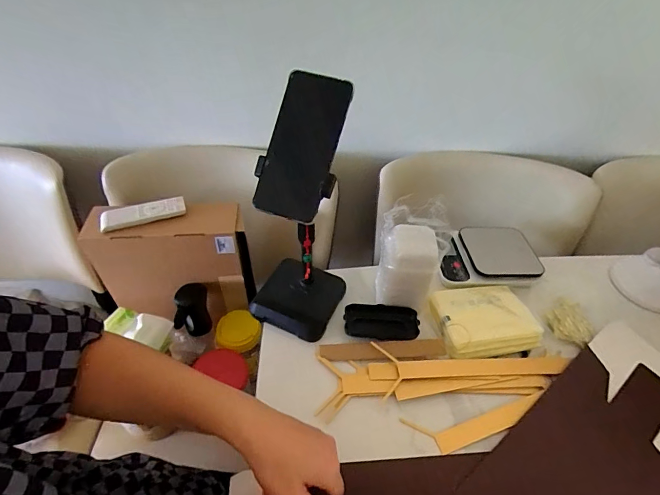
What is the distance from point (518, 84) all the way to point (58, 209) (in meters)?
0.887

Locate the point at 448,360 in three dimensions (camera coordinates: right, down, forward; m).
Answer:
(0.167, 0.160, 0.508)

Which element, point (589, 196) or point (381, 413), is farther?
point (589, 196)

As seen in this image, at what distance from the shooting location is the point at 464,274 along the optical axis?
2.024ft

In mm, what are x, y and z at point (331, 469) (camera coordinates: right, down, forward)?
(1, 213, 347)

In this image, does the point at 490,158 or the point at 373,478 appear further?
the point at 490,158

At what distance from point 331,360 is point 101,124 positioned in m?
0.759

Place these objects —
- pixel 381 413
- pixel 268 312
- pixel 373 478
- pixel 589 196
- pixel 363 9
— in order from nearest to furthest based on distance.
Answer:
pixel 363 9 < pixel 373 478 < pixel 381 413 < pixel 268 312 < pixel 589 196

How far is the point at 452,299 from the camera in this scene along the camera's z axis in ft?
1.892

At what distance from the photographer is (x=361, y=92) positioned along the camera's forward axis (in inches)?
19.34

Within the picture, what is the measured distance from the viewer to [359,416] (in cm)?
46.6

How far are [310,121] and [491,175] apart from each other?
494 millimetres

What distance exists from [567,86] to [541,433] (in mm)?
590

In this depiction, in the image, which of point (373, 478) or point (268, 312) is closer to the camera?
point (373, 478)

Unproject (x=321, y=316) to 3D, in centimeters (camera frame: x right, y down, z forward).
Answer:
(-1.3, 10.4, 54.9)

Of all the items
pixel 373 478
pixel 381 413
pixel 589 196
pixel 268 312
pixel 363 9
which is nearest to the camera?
pixel 363 9

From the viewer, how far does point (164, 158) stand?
71.9 centimetres

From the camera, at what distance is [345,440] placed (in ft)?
1.462

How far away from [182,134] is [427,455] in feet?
2.549

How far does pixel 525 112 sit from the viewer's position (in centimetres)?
69.0

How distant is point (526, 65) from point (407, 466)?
2.127ft

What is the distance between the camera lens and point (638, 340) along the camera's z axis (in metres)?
0.546

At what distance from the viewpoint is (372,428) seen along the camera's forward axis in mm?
457
